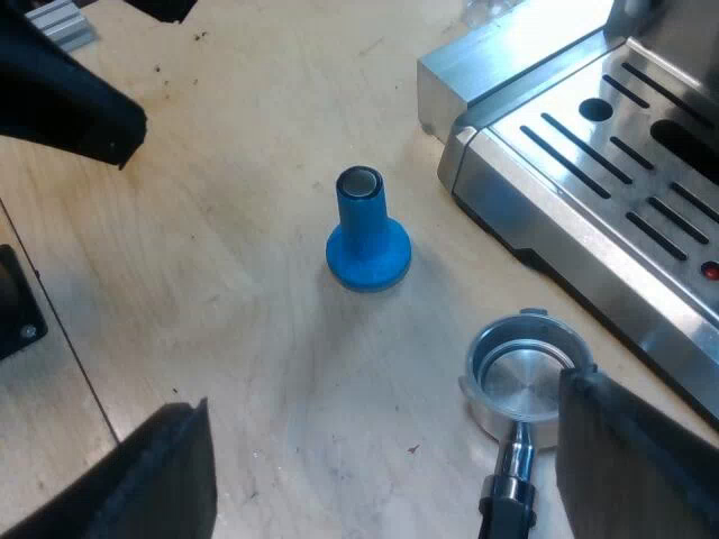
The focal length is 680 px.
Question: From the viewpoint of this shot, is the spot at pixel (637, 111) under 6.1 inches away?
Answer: no

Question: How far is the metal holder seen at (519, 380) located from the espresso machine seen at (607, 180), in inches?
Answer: 4.5 inches

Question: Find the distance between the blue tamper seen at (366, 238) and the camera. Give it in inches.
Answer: 14.9 inches

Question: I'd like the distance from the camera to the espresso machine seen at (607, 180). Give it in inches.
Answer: 14.2 inches

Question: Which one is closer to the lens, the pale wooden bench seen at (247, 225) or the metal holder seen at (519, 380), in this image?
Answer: the metal holder

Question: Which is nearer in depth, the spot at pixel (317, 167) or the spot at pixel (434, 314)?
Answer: the spot at pixel (434, 314)

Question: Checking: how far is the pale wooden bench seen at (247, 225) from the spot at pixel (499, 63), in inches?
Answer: 7.3 inches

